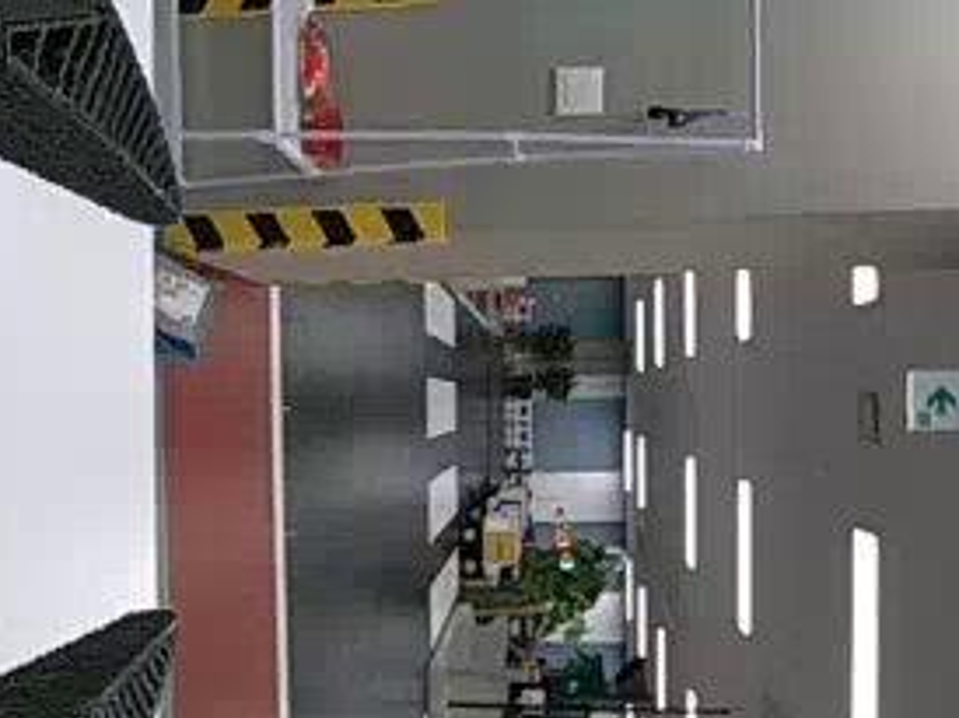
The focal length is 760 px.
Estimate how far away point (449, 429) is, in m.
8.054
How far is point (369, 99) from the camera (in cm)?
204.4
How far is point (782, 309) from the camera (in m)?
5.329
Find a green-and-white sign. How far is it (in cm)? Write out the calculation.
Pixel: (943, 404)
Opposite edges: (941, 369), (941, 432)
Size in pixels = 432 - 369 = 63 px
Physical size ≈ 23.4 cm
Distance from the camera = focal length * physical size / size in pixels = 760 * 23.4 / 63 = 282.3 cm
